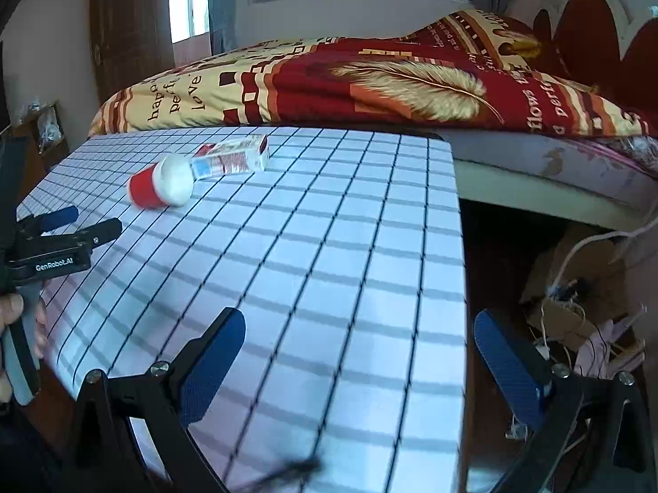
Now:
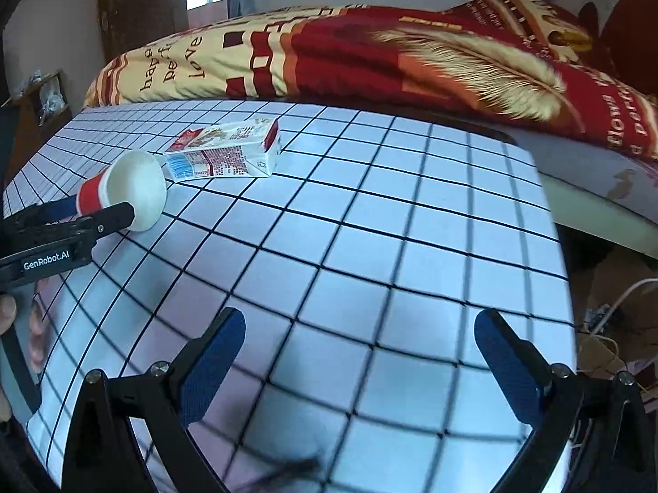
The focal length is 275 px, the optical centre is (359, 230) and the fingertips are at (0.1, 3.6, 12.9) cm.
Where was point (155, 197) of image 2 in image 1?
[184, 190]
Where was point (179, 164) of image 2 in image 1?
[201, 166]
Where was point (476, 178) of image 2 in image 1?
[399, 164]
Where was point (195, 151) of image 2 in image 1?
[213, 156]
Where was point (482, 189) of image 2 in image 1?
[402, 175]
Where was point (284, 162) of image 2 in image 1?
[272, 163]
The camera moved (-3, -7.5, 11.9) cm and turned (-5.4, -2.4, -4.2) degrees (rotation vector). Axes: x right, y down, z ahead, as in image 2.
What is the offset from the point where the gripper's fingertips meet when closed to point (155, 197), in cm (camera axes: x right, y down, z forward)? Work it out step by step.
Match in image 1: (184, 190)
Lens distortion: too large to triangulate
Depth ≈ 19.1 cm
Right of the camera ≈ -17.8 cm
Down from the camera ≈ -3.0 cm
Offset = (right, down, depth) − fingertips = (-17.8, -3.0, 19.1) − (0.1, 3.6, 12.9) = (-17.9, -6.6, 6.2) cm
Between the fingers? no
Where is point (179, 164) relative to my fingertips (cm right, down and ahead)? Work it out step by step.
Match in image 1: (201, 166)
Lens distortion: significant, but it mostly cancels in the depth
Corrected for the turn = (201, 166) rotated by (5.4, 2.4, 4.2) degrees = (218, 129)
Parallax in x = 218 − 179 = 39 px
Pixels from centre = 218 − 359 = -141 px
Depth = (focal length × move right − pixels from centre × move ahead) ÷ parallax = (275 × (-3) − (-141) × 11.9) ÷ 39 = (-825 − (-1677.9)) ÷ 39 = 852.9 ÷ 39 = 21.9 cm
Right of the camera ≈ -17.3 cm
Down from the camera ≈ -6.4 cm
Offset = (right, down, depth) − fingertips = (-17.3, -6.4, 21.9) − (0.1, 3.6, 12.9) = (-17.4, -10.0, 9.0) cm
Between the fingers? no
